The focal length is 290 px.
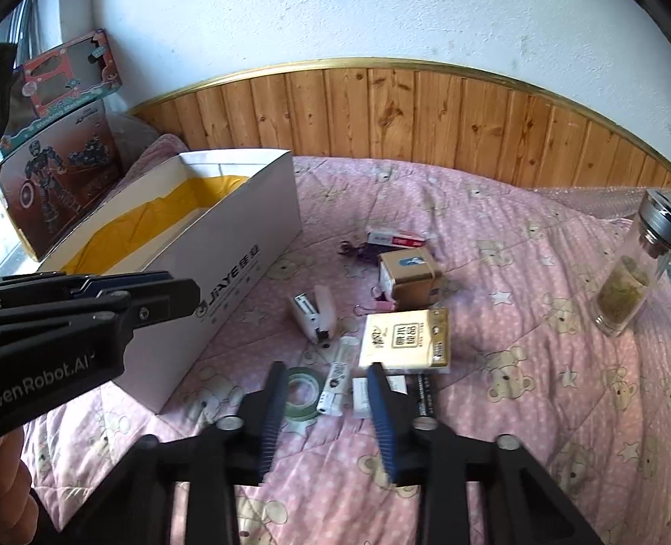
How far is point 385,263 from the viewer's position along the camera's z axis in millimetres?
276

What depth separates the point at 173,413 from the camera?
0.210 metres

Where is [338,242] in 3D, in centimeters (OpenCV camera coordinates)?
(0.5, -4.0, 37.7)

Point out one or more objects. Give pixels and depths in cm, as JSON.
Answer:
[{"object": "green tape roll", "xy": [301, 392], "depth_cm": 22.8}, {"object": "white tube", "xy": [335, 375], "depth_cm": 22.0}]

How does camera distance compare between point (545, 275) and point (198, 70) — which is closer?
point (545, 275)

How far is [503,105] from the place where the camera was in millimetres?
403

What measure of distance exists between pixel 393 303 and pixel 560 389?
19.9 cm

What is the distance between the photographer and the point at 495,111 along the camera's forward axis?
42.0cm

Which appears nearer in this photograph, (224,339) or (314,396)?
(314,396)

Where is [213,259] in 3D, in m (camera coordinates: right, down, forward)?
(-0.112, -0.013, 0.244)

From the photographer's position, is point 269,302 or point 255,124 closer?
point 269,302

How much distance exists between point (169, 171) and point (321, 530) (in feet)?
1.639

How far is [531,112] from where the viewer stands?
38.6 centimetres

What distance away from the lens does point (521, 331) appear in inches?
9.97

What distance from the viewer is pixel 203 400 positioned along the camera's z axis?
0.221 m

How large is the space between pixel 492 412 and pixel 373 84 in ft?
1.874

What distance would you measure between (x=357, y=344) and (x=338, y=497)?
0.138 metres

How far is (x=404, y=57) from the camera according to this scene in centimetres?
42.0
